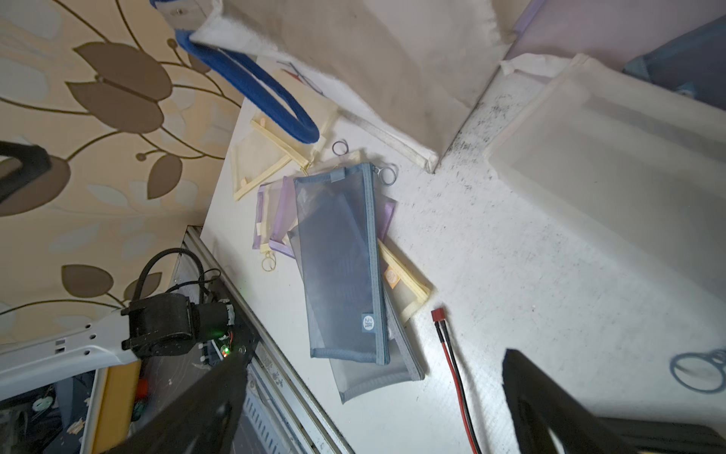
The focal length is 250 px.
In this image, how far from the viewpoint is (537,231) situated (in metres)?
0.234

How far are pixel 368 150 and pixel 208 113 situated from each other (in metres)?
0.526

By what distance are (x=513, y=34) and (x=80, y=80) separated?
0.726m

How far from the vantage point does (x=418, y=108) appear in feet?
0.793

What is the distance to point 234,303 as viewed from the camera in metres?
0.515

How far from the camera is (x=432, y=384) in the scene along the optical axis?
272mm

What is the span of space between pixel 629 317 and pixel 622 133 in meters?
0.133

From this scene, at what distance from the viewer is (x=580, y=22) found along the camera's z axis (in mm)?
231

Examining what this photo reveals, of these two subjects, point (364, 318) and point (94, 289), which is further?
point (94, 289)

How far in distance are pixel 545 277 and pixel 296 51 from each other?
0.253m

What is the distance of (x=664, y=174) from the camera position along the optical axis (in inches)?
7.46

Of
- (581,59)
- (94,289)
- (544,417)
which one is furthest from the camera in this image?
(94,289)

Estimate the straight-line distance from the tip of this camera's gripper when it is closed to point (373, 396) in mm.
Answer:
261

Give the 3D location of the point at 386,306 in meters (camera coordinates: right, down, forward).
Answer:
(0.021, 0.092, 0.301)

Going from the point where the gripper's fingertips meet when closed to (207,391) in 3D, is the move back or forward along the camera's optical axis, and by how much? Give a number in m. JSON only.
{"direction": "back", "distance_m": 0.020}

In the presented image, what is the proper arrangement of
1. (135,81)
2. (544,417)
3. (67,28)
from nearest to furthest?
(544,417)
(67,28)
(135,81)

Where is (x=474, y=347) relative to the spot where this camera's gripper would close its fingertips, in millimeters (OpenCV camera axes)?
(104, 65, 157)

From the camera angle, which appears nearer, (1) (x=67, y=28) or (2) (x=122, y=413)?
(1) (x=67, y=28)

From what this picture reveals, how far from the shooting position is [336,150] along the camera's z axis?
15.70 inches

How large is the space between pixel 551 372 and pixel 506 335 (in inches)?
1.58

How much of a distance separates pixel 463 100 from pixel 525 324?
0.696 feet

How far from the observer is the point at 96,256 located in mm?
602

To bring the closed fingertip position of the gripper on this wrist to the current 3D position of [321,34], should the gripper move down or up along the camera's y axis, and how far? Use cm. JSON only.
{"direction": "up", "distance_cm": 15.5}

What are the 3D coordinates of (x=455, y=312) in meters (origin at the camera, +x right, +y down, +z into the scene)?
(0.091, 0.088, 0.266)

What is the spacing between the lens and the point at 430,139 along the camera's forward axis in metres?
0.264

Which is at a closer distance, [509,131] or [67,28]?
[509,131]

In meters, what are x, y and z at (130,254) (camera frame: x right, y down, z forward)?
(-0.613, 0.075, 0.651)
